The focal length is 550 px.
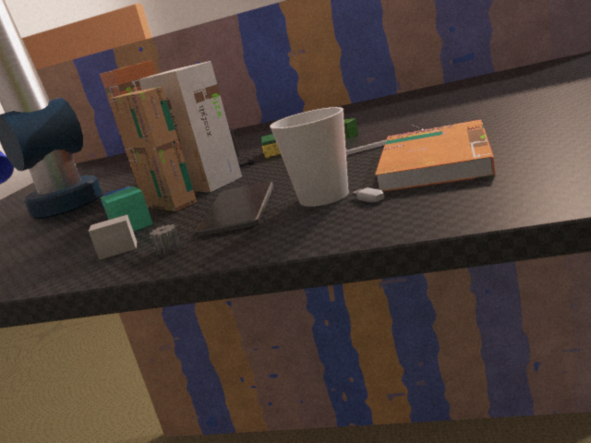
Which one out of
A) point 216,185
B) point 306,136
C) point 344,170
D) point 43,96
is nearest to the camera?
point 306,136

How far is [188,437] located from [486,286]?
39.15 inches

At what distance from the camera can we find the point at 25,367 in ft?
7.691

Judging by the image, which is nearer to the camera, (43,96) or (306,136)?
(306,136)

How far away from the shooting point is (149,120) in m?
0.696

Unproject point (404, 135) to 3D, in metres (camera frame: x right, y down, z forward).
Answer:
(0.147, -0.117, 0.755)

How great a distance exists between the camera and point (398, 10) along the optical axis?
1176 mm

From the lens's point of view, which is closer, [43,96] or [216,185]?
[216,185]

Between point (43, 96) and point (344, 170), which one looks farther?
point (43, 96)

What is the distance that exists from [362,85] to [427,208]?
0.758 m

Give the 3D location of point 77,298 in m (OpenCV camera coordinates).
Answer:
(-0.221, 0.078, 0.545)

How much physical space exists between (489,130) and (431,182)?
0.205 metres

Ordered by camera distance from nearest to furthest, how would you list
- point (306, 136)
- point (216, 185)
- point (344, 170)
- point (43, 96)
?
point (306, 136) → point (344, 170) → point (216, 185) → point (43, 96)

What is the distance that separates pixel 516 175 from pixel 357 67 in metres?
0.726

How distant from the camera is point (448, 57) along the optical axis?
1197mm

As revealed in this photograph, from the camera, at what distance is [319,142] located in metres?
0.591

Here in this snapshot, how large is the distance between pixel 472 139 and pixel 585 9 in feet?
2.244

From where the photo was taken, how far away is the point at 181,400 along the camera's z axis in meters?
1.650

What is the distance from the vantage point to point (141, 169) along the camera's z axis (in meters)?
0.758

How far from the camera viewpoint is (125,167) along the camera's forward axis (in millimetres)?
1165

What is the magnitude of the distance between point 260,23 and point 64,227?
0.671 meters

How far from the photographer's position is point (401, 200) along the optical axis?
0.579m

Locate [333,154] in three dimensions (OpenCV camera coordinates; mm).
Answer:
(41, -73, 603)
